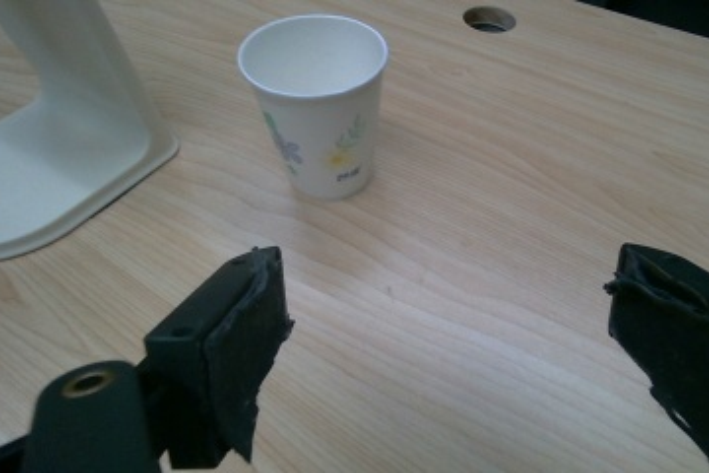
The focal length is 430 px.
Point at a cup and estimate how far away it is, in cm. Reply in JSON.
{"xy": [314, 56], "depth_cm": 23.9}
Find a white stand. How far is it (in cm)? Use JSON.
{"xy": [81, 142], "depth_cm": 26.2}
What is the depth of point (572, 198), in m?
0.271
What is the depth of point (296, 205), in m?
0.256
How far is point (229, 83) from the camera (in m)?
0.324
